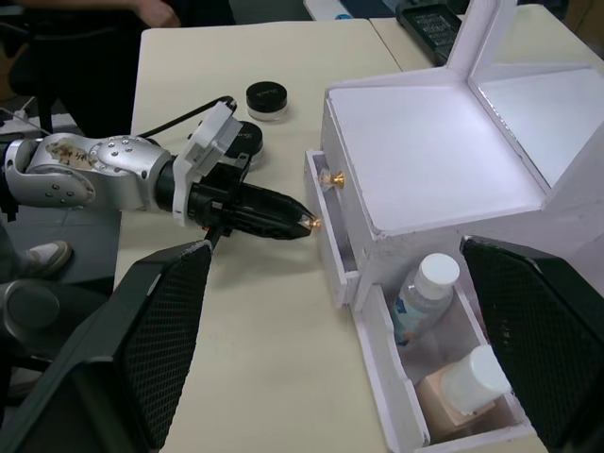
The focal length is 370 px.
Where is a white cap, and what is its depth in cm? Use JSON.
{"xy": [475, 382], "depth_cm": 18.1}
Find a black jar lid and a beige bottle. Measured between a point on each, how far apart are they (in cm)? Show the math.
Black jar lid: at (267, 96), depth ≈ 46.1 cm
Beige bottle: at (456, 395), depth ≈ 19.9 cm
Gap across the image ≈ 28.1 cm
Depth gap = 46.1 - 19.9 = 26.2 cm
Distance = sqrt(gap across the image^2 + depth gap^2) = sqrt(28.1^2 + 26.2^2) = 38.4 cm
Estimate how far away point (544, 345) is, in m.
0.07
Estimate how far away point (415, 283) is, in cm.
23.5
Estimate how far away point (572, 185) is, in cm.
21.6
